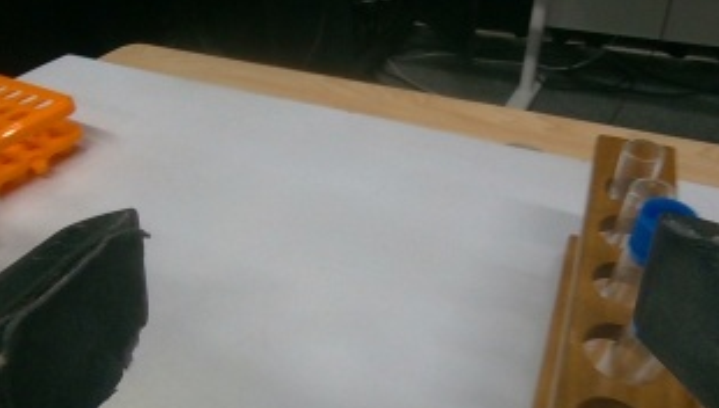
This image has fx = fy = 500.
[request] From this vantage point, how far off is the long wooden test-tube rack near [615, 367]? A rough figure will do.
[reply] Somewhere near 0.16 m.
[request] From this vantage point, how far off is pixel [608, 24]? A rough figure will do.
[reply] Somewhere near 1.53 m.
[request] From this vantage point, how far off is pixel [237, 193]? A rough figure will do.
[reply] Somewhere near 0.38 m.
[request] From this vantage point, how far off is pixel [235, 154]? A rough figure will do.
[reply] Somewhere near 0.42 m.
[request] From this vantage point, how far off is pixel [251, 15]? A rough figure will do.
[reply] Somewhere near 1.55 m.
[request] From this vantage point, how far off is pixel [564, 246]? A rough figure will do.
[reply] Somewhere near 0.32 m.
